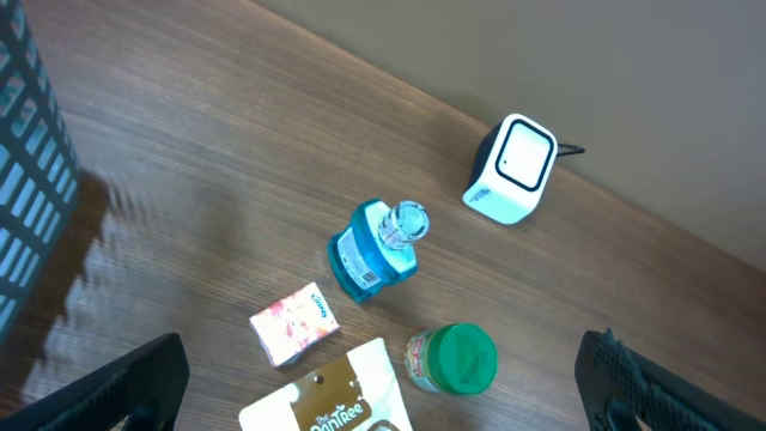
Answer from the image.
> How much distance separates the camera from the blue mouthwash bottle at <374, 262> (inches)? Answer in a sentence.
From where the picture was taken, the blue mouthwash bottle at <374, 262> is about 13.3 in away.
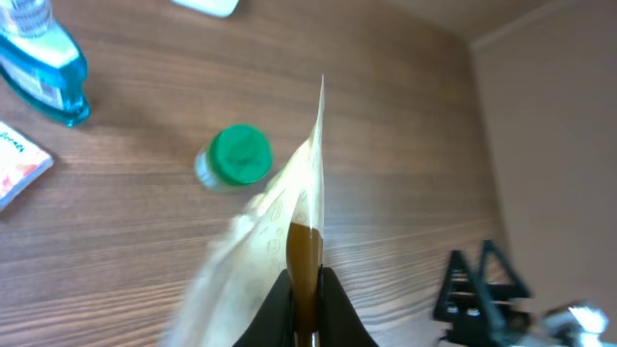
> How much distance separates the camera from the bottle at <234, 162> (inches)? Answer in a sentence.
From where the picture was taken, the bottle at <234, 162> is about 13.0 in away.
